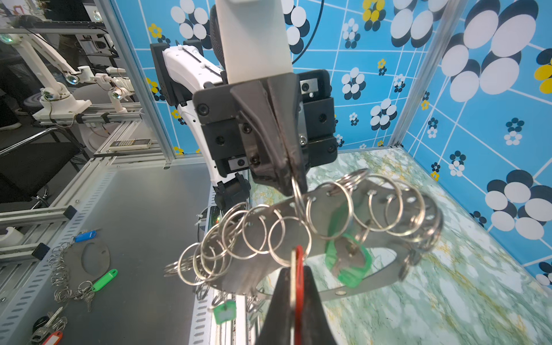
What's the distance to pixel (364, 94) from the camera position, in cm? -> 79.7 cm
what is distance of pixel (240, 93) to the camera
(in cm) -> 12.0 cm
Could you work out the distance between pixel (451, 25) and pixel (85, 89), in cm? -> 179.9 cm
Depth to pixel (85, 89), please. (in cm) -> 111.0 cm
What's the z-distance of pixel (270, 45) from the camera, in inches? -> 5.3 in
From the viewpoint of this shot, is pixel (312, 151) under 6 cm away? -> nope
